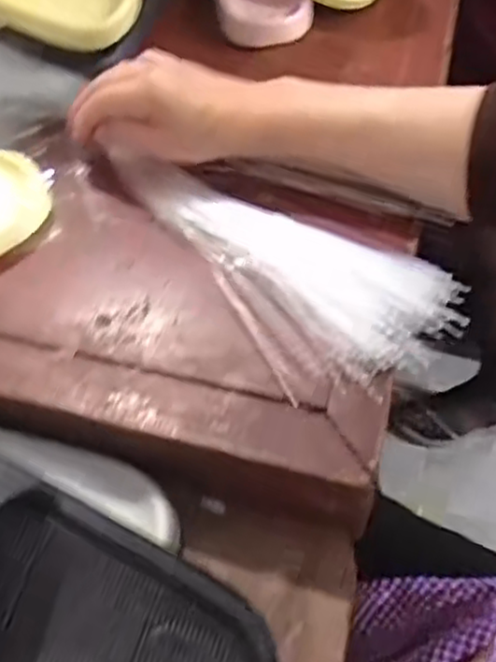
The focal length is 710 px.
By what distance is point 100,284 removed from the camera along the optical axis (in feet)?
1.42

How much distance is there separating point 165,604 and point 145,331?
0.472 feet

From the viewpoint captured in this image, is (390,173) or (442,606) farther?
(442,606)

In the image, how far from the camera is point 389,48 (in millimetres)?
568

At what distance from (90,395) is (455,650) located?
13.03 inches

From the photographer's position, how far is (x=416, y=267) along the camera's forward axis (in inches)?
16.42

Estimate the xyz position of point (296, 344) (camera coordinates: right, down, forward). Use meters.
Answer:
(0.026, 0.007, 0.397)

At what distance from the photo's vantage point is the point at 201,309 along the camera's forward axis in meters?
0.41

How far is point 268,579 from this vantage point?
1.279ft

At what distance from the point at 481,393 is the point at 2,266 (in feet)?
3.46

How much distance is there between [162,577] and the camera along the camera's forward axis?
348 millimetres

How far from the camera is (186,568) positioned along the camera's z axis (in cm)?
35.5

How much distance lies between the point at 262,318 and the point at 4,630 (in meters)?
0.20

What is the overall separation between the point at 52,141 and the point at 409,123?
0.26 m

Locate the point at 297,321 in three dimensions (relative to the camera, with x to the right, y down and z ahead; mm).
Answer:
(27, -6, 398)

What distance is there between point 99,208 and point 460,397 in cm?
98.3

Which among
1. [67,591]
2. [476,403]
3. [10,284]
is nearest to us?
[67,591]

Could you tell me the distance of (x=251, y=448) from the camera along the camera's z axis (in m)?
0.36

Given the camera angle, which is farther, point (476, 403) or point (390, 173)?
point (476, 403)

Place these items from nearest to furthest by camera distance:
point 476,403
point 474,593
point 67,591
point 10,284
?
1. point 67,591
2. point 10,284
3. point 474,593
4. point 476,403

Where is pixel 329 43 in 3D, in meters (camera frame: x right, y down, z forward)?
(0.067, -0.236, 0.567)

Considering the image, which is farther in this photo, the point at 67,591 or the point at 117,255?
the point at 117,255

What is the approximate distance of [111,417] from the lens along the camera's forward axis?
37.9 cm
